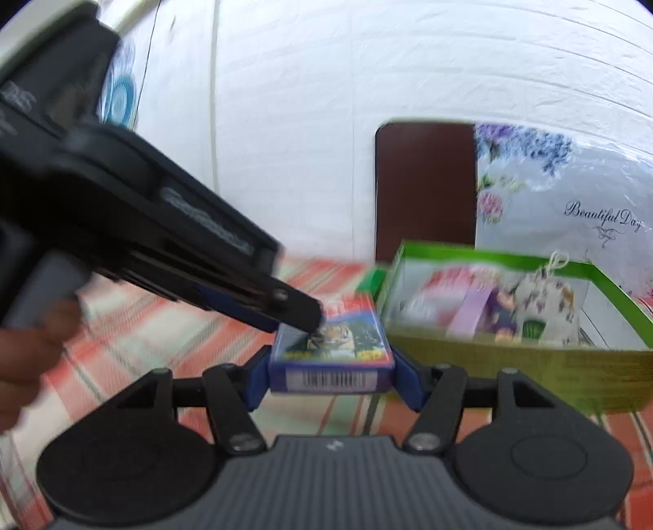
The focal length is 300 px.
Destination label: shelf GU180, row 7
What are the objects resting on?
A plaid tablecloth
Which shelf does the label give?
GU180
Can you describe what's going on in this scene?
A black gripper has a small, colorful box with a barcode between its jaws, above a table covered in plaid cloth. Behind it is an open green-edged box with small items inside, along with a dark brown panel and a floral package. Another black gripper device and part of a hand come in from the left, and the wall behind is white.
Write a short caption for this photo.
Gripper holding a small box
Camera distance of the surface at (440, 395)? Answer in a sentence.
Seen from the camera, the surface at (440, 395) lies at a depth of 3.0 inches.
